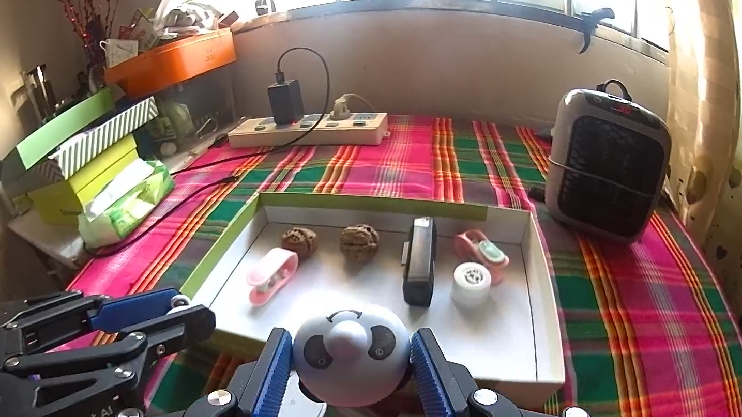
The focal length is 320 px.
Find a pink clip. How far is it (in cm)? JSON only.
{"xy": [274, 269], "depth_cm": 22.2}
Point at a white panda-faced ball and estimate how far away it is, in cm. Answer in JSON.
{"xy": [349, 356], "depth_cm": 10.9}
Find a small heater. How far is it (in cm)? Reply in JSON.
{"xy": [610, 146], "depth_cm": 18.5}
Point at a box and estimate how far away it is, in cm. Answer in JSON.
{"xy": [506, 342], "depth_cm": 18.3}
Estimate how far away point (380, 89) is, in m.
0.528
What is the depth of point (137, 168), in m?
0.359
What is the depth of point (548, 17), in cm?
33.3
